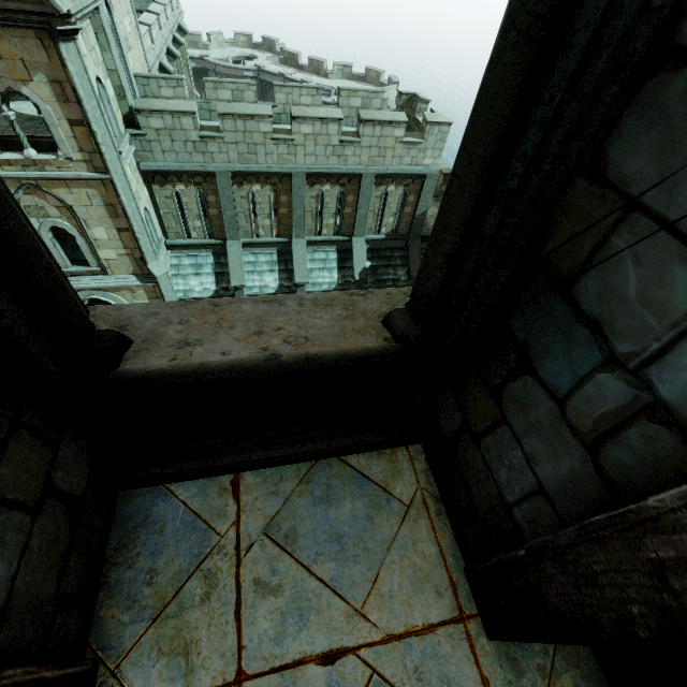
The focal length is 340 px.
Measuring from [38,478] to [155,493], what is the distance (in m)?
0.82

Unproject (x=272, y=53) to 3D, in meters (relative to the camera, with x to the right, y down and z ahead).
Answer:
(-9.12, -37.09, 43.88)

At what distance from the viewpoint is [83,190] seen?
1190 cm

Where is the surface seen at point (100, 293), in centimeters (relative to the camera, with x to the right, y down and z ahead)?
(-1052, -216, 1487)

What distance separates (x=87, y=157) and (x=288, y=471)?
13757 millimetres

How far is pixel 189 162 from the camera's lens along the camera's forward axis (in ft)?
45.8

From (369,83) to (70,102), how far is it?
38738mm

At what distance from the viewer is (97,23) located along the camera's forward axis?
1073 cm

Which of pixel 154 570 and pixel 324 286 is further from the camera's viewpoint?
pixel 324 286

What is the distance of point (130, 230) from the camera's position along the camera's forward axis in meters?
13.3

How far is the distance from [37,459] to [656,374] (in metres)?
2.27

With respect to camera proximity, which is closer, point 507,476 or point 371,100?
point 507,476

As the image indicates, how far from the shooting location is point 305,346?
1.88 metres

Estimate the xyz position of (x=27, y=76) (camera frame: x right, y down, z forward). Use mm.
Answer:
(-8700, -7341, 9453)

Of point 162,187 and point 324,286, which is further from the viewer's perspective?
point 324,286

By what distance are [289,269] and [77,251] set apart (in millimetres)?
9761

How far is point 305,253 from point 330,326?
16535 millimetres

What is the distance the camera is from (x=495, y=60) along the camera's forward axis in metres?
1.09

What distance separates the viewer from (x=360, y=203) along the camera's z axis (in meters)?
16.8

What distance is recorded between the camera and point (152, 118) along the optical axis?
496 inches

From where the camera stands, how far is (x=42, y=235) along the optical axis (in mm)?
12828

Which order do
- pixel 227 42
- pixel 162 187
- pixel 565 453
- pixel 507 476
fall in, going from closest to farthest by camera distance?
pixel 565 453 → pixel 507 476 → pixel 162 187 → pixel 227 42

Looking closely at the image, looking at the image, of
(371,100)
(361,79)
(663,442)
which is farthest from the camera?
(361,79)
